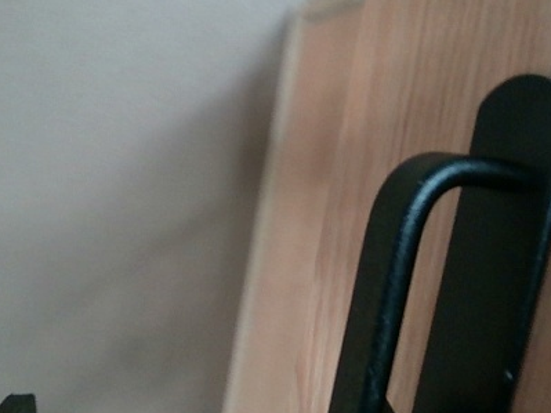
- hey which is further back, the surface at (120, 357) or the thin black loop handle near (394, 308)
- the surface at (120, 357)
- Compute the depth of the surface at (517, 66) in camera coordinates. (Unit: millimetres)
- 145 mm
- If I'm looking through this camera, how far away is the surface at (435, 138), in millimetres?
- 170 mm
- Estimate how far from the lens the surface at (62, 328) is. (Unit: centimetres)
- 33.4 cm
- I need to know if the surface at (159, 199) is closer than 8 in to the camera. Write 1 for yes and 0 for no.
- 0
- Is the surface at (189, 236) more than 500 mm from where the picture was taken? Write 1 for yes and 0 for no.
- 0
